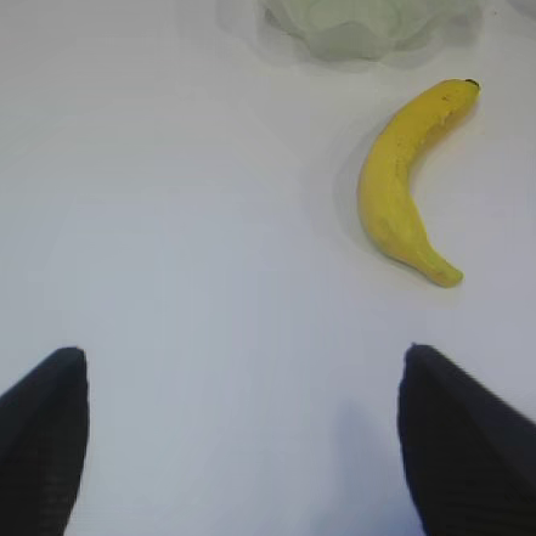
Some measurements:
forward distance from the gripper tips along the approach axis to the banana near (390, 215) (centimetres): 27.4
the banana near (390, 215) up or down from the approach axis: down
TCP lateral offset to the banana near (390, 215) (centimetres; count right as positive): +10.1
